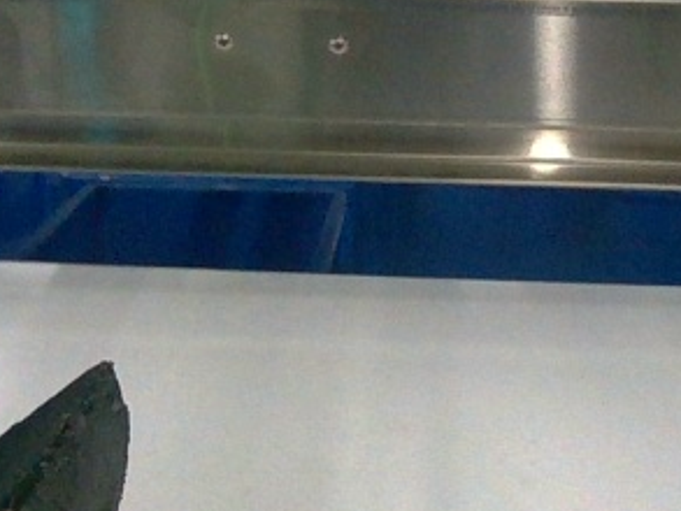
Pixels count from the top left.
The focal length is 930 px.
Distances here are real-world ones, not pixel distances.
I'm wondering how far the point at column 398, row 479 is from the point at column 298, row 498. No need to be exact.

5 cm

What distance separates the point at column 389, row 324 from the camera? No need to be exact.

52 cm

Is the point at column 110, row 291 located more distant from the camera compared to the point at column 624, row 456? Return a boolean.

true

What's the range from the camera to the point at column 398, row 479? No need to be exact.

43 cm

